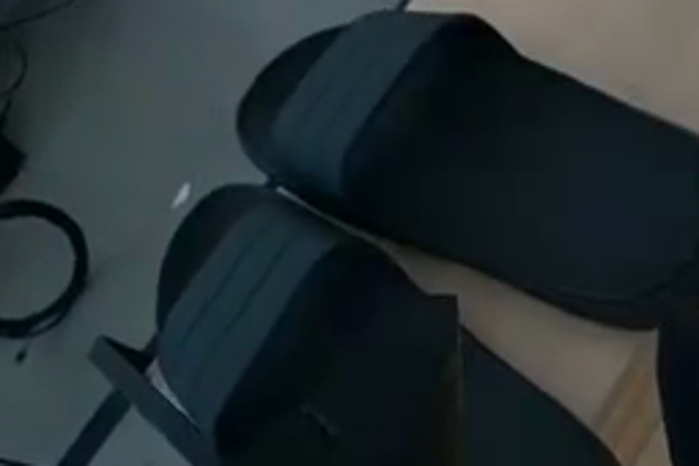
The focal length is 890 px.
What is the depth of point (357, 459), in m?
0.07
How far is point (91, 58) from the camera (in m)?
2.30
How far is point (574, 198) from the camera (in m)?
0.35
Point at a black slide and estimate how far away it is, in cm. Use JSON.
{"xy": [533, 220], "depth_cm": 35.3}
